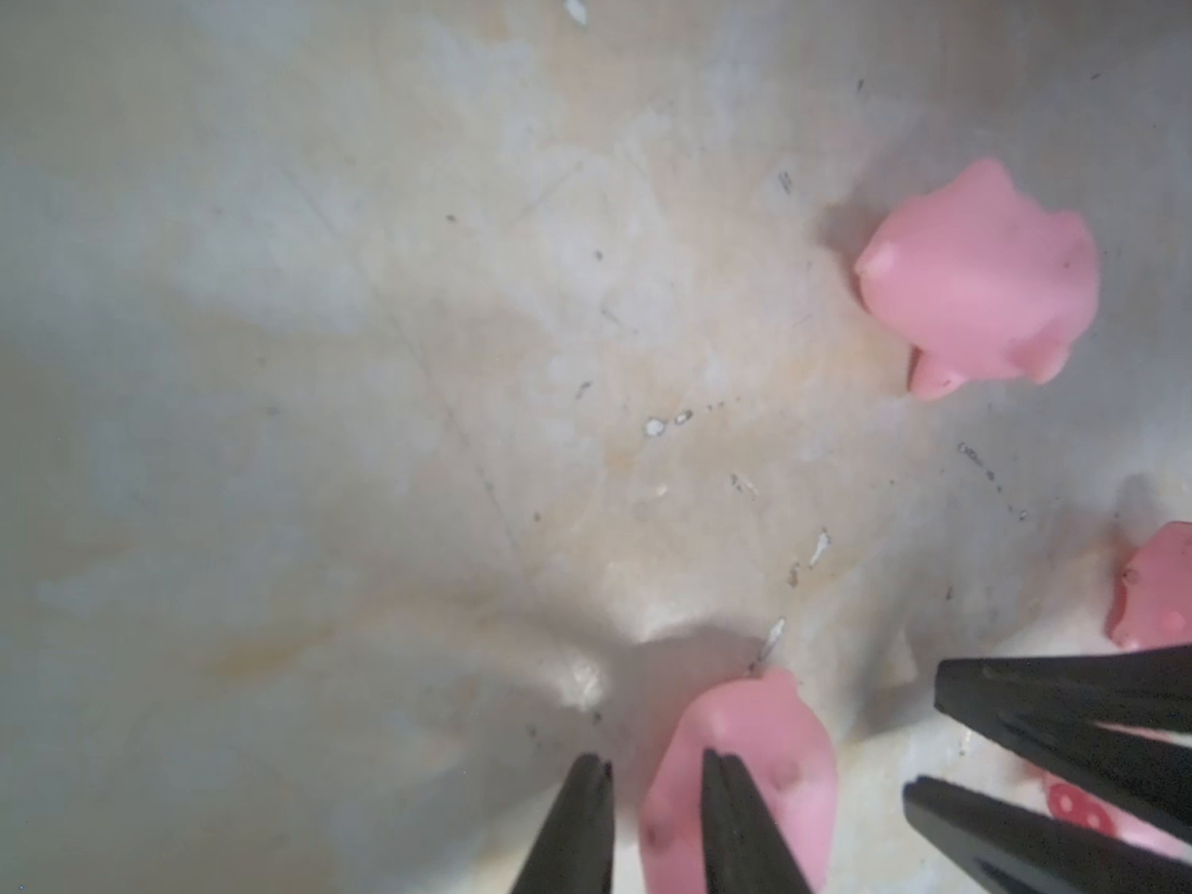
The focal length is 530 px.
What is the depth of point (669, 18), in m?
0.089
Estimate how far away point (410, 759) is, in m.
0.088
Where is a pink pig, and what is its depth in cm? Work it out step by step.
Location: (974, 268)
Edges: (935, 191), (1039, 383)
Size in pixels = √((1039 - 935)² + (383 - 191)²) = 218 px
Actual size ≈ 3.9 cm
Distance from the camera = focal length · actual size / size in pixels = 530 · 3.9 / 218 = 9.5 cm
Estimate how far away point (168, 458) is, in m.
0.070
